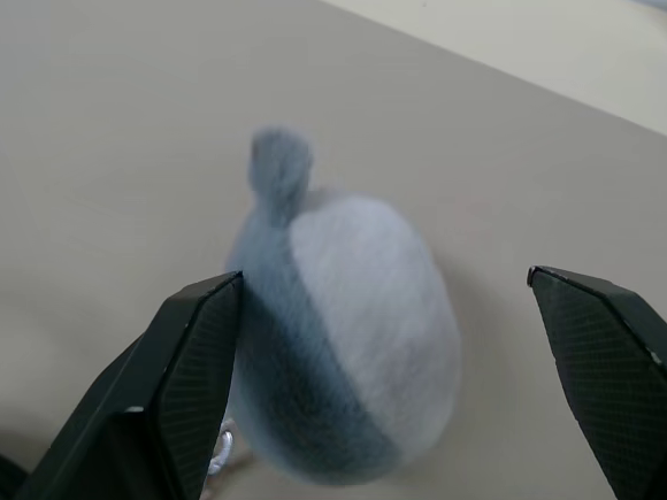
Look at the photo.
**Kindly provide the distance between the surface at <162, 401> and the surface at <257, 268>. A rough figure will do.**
41 millimetres.

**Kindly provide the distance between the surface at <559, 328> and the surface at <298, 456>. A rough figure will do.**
61 millimetres.

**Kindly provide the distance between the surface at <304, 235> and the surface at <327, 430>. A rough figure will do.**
42 millimetres.

